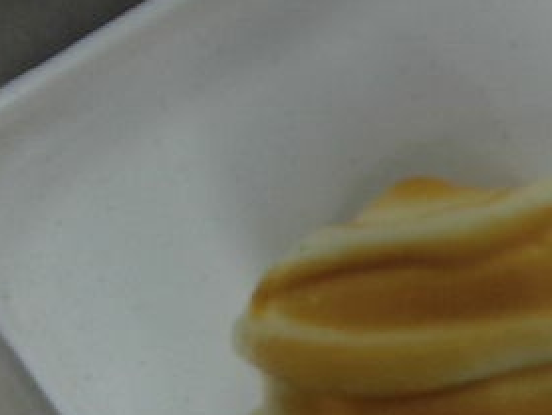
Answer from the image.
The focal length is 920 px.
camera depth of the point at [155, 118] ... 6.3 in.
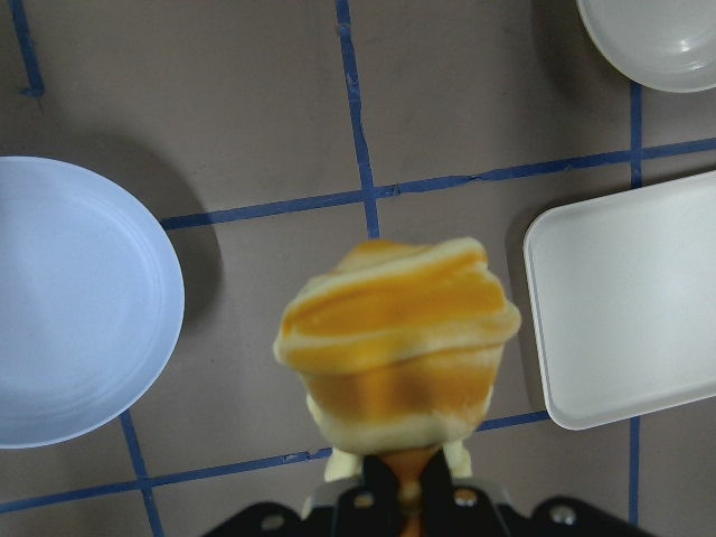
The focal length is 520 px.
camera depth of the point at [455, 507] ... 4.3 in.
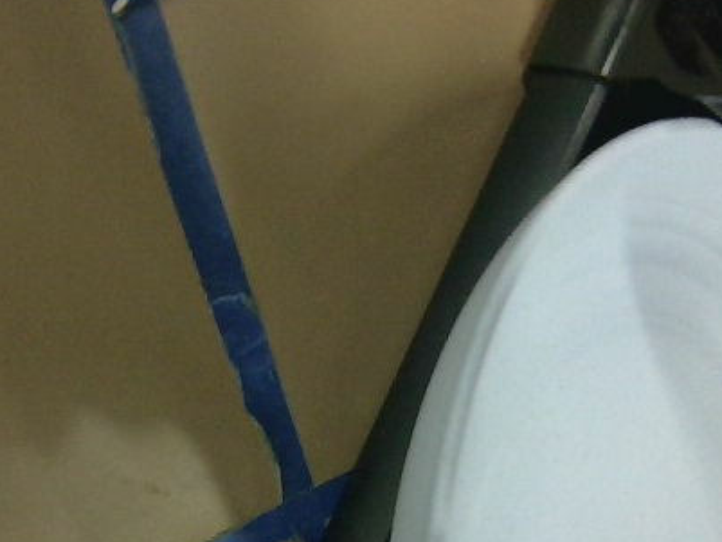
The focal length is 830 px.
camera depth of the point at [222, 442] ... 7.4 in.
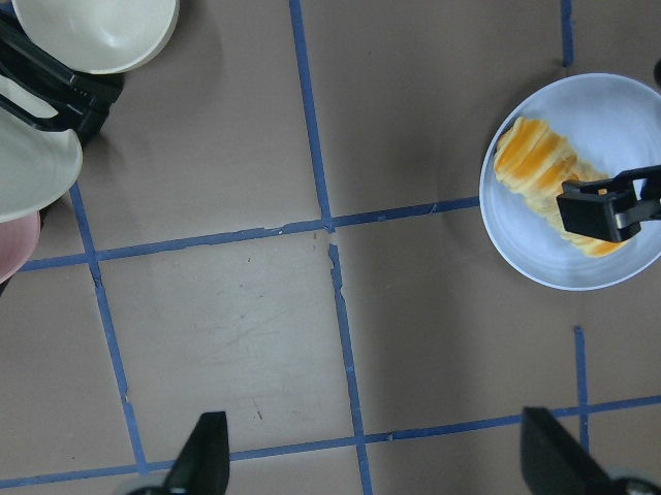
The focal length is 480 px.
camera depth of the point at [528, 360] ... 19.8 in.
